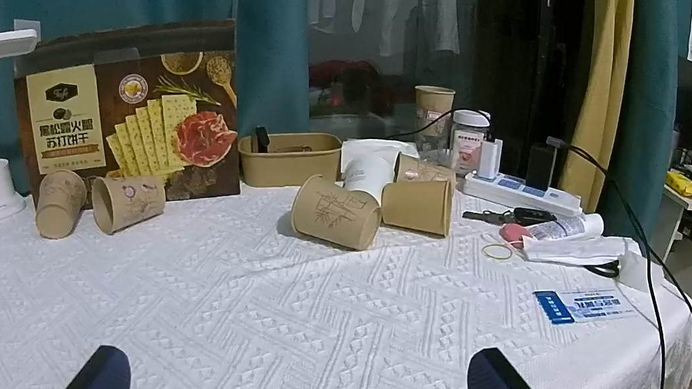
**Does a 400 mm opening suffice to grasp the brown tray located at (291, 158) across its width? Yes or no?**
Yes

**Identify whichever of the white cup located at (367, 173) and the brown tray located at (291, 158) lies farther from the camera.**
brown tray

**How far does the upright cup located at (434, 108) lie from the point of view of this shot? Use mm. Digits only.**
683

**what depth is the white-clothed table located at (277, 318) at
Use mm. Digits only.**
359

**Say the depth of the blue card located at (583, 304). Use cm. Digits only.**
34.8

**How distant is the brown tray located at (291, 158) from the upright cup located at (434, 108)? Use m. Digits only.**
0.284

